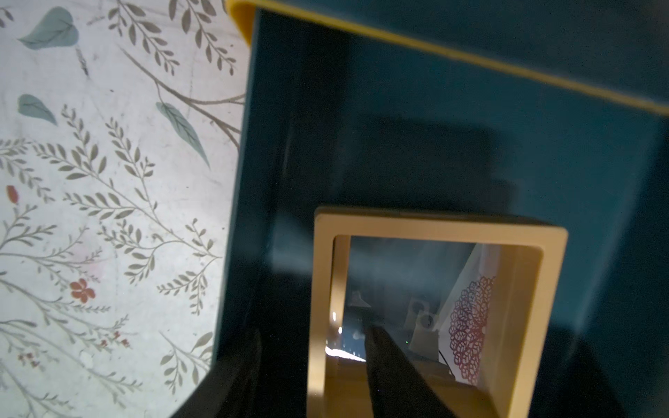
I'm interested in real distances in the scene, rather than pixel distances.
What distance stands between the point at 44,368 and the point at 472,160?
27.8 centimetres

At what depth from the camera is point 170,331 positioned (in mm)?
140

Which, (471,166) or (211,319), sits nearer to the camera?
(471,166)

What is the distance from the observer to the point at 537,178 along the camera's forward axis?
114mm

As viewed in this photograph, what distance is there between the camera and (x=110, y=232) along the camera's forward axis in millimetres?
135

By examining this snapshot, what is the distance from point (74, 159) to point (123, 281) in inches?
2.76

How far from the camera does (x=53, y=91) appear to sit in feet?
0.416

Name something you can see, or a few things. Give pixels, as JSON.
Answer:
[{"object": "yellow-tan brooch box", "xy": [434, 225]}]

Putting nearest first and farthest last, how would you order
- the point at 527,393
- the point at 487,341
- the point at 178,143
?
the point at 527,393 < the point at 487,341 < the point at 178,143

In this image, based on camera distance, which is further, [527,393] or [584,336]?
[584,336]

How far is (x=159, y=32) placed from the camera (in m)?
0.120

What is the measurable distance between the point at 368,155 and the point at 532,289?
8.0 cm

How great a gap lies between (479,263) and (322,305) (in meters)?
0.089

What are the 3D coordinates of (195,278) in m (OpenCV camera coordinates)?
(-0.070, 0.039, 0.135)

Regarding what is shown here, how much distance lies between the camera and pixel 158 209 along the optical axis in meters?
0.131

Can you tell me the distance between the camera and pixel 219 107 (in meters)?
0.123

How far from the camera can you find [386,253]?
0.125 meters

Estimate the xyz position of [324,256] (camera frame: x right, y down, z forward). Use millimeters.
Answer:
(2, 16, 83)
